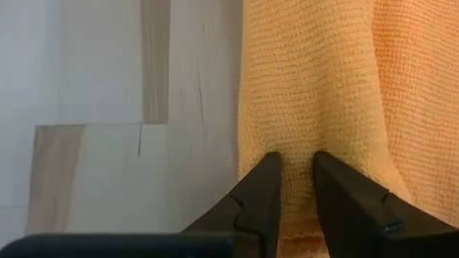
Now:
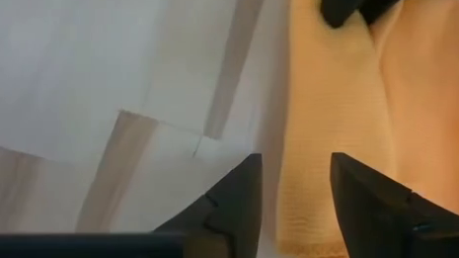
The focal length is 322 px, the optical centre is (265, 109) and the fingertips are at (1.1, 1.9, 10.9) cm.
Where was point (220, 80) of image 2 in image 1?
[146, 59]
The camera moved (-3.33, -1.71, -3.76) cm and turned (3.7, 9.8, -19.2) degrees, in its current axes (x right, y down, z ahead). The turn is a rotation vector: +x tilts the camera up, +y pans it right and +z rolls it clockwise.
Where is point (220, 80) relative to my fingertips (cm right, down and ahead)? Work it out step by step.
Match in image 1: (146, 59)
Lens distortion: small
Corrected for the turn = (146, 59) rotated by (-3.7, -9.8, 19.2) degrees = (104, 29)
Parallax in x = 104 - 220 = -116 px
Pixels from centre = 104 - 265 = -161 px
Depth = (focal length · move right - pixels from centre · move ahead) / parallax = (322 · (-3.33) - (-161) · (-3.76)) / (-116) = (-1072.26 - 605.36) / (-116) = -1677.62 / (-116) = 14.5 cm
Right of the camera = (x - centre x) · depth / focal length = (220 - 265) · 14.5 / 322 = -2.0 cm
Down from the camera = (y - centre y) · depth / focal length = (80 - 109) · 14.5 / 322 = -1.3 cm
From the fingertips = (right, down, depth) - fingertips = (-2.0, -1.3, 14.5) - (1.1, 1.9, 10.9) = (-3.1, -3.2, 3.6) cm
Between the fingers? no
